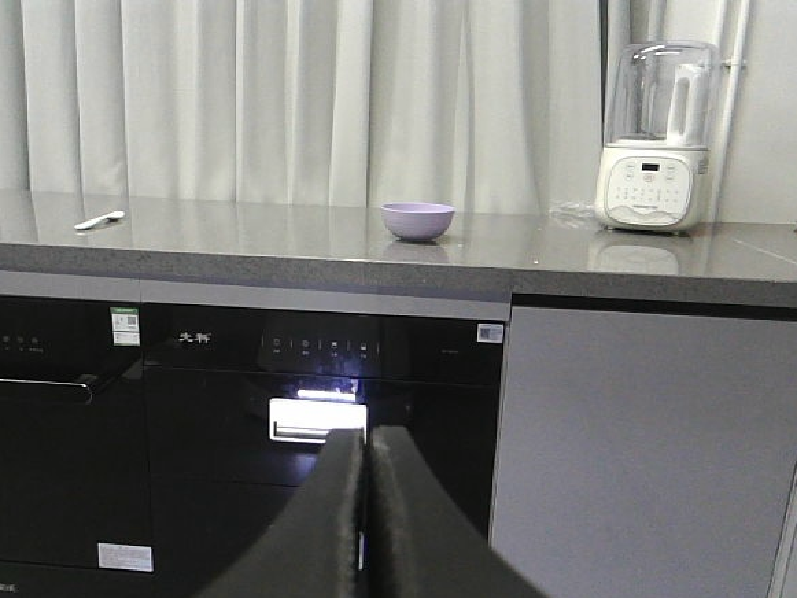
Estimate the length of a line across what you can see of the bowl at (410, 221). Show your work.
Physical size ≈ 11.4 cm
Edges: (384, 221), (450, 221)
Size in pixels = 450 − 384 = 66 px
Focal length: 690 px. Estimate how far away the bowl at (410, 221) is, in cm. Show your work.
Depth = focal length × physical size / size in pixels = 690 × 11.4 / 66 = 119.2 cm
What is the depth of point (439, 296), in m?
1.060
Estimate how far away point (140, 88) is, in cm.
163.3
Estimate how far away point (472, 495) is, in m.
1.154
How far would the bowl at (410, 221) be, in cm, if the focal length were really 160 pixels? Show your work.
Depth = focal length × physical size / size in pixels = 160 × 11.4 / 66 = 27.6 cm
